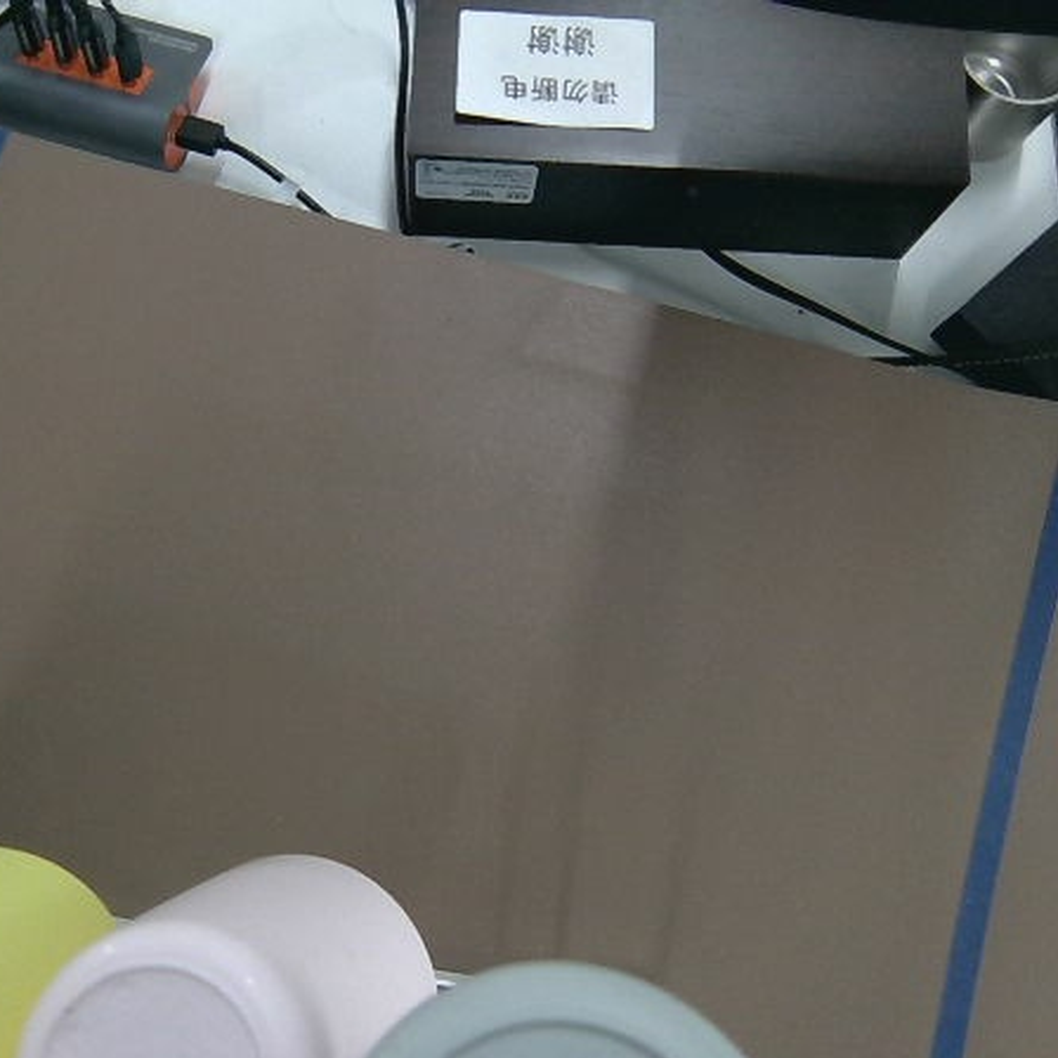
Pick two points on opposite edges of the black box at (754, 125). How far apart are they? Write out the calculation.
True size ≈ 22.4 cm
Edge pixels: (409, 109), (963, 135)
Apparent size = √((963 - 409)² + (135 - 109)²) = 555 px
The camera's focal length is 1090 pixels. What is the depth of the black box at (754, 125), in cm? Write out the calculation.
Distance = focal length × true size / apparent size = 1090 × 22.4 / 555 = 44.0 cm
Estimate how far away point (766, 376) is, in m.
0.382
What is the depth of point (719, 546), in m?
0.372
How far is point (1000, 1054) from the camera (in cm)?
34.5
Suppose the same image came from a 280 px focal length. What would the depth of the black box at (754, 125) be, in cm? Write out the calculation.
Distance = focal length × true size / apparent size = 280 × 22.4 / 555 = 11.3 cm
